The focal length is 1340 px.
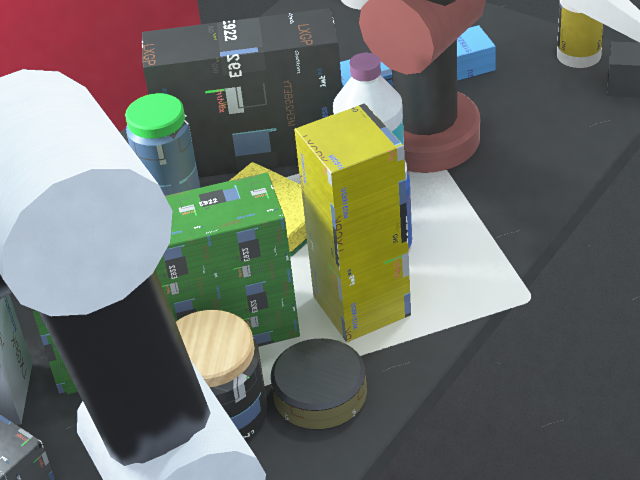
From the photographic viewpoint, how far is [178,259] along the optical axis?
116.5 cm

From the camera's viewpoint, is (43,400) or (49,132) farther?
(43,400)

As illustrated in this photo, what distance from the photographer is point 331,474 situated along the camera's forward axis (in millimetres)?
1151

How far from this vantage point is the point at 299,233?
1345 mm

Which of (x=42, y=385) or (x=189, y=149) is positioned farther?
(x=189, y=149)

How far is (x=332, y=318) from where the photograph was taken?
4.179 feet

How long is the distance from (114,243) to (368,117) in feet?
1.403

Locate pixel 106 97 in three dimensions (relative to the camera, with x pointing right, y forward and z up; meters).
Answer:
(-0.306, 1.914, 0.204)

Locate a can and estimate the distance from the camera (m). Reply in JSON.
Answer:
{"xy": [319, 383], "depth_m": 1.180}

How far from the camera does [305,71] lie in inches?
54.15

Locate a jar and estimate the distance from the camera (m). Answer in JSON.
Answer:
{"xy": [163, 141], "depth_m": 1.322}

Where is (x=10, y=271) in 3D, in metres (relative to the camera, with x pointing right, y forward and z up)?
(-0.176, 0.762, -0.018)

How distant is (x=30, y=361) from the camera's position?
49.80 inches

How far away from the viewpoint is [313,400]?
116.6 centimetres

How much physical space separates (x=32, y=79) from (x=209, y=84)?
1.847ft

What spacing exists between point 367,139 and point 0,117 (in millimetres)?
422

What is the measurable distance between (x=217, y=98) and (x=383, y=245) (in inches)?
11.39

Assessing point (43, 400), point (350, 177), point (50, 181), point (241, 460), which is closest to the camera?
point (50, 181)

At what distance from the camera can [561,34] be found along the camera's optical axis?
1534 mm
